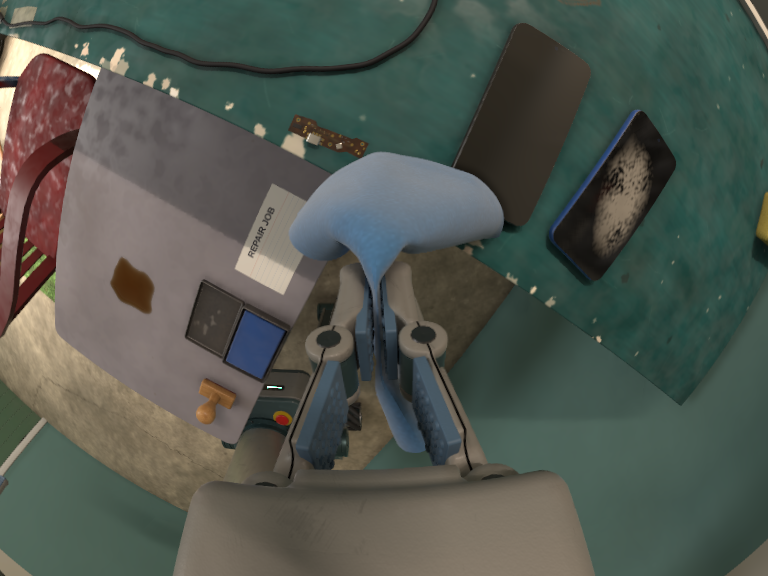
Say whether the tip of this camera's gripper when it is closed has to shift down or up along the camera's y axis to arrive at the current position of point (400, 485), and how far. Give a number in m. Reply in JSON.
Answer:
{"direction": "down", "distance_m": 0.029}

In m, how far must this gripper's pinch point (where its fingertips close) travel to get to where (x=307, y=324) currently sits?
1.01

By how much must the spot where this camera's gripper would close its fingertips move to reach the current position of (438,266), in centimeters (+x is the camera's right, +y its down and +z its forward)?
(17.2, -7.4, 90.9)

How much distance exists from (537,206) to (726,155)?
27.4 cm

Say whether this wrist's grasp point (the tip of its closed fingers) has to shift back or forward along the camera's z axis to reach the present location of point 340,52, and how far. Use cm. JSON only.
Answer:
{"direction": "forward", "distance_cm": 6.3}

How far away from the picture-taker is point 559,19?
7.25 inches

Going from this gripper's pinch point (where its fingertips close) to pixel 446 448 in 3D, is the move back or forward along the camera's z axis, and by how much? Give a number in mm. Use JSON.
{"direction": "back", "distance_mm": 64}

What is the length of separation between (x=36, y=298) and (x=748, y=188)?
2.33 metres

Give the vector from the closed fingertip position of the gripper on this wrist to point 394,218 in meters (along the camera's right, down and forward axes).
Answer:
(0.007, -0.034, -0.009)

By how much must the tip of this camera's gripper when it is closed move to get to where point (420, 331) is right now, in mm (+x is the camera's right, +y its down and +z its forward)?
(14, 6, -34)

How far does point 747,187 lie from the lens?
22.9cm

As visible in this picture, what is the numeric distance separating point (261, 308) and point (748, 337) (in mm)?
761

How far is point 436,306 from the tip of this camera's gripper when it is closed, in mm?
978

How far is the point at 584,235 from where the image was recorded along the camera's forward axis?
24.5 centimetres

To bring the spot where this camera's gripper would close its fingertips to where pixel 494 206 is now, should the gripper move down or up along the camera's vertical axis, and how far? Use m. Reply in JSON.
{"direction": "up", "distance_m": 0.061}

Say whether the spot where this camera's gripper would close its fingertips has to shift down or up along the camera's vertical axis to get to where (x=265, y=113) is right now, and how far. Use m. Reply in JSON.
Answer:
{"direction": "up", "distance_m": 0.134}

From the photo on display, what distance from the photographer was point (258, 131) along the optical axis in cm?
21.9

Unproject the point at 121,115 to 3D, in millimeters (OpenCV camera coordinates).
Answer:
(-370, -243, 333)

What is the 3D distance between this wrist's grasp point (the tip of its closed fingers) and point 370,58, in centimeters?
18.1

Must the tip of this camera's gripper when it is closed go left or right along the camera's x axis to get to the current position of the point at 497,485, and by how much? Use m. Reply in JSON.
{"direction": "right", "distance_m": 0.022}
